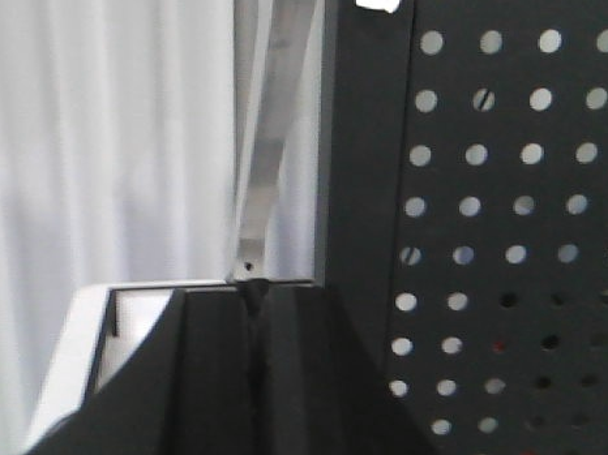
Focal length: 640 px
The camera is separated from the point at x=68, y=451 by 6.8 cm.
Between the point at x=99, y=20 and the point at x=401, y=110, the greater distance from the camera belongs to the point at x=99, y=20.
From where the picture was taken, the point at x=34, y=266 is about 84.5 cm away.
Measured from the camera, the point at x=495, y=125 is 19.5 cm away.
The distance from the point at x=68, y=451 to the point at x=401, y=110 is 14.4 cm.
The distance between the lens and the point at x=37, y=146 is 80.4 cm.
